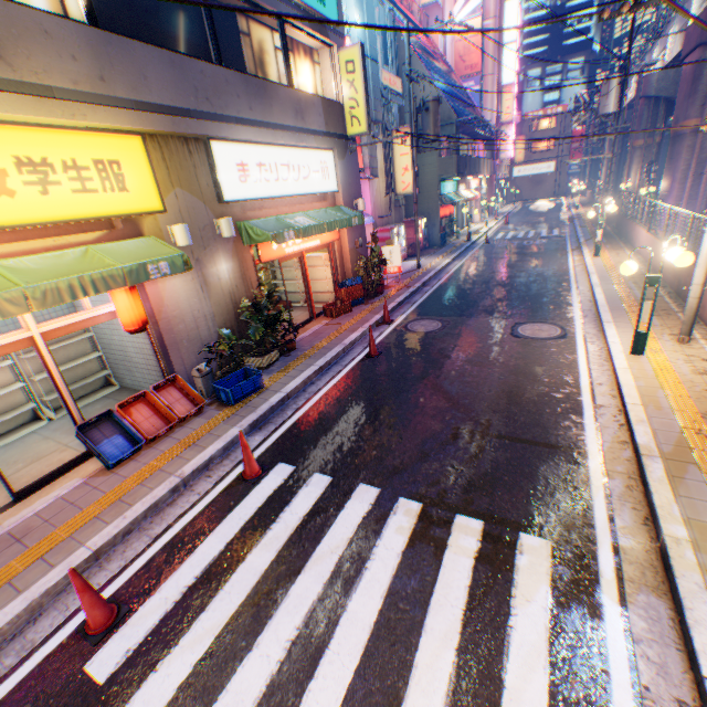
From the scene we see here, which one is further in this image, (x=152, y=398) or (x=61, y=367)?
(x=61, y=367)

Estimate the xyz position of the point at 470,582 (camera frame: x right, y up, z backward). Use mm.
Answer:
(1266, -2490, -3840)

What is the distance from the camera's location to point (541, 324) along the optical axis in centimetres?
1018

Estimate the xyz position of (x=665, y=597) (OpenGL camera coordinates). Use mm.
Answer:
(3061, -2389, -3467)

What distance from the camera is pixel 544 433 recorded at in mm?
5891

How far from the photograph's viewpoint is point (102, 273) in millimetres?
5449

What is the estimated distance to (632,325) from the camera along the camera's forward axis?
884 cm

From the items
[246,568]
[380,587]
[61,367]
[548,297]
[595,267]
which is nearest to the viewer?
[380,587]

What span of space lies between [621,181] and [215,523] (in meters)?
38.8

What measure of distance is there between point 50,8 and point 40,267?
4.29 meters

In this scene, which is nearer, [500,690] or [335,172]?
[500,690]

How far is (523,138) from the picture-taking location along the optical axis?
161 ft

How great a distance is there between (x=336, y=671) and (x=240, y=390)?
5432 millimetres

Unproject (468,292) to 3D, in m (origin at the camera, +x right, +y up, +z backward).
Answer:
(4.61, 2.45, -14.10)

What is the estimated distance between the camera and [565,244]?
20.6 m

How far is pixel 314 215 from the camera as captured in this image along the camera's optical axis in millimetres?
11180

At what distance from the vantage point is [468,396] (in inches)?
284

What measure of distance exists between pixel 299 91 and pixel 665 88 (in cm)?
3012

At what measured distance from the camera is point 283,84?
10.5 metres

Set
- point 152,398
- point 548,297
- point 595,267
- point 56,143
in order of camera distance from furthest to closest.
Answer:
point 595,267 > point 548,297 > point 152,398 > point 56,143

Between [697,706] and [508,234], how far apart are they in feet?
93.6

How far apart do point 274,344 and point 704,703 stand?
9.25 m

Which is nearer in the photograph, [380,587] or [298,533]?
[380,587]
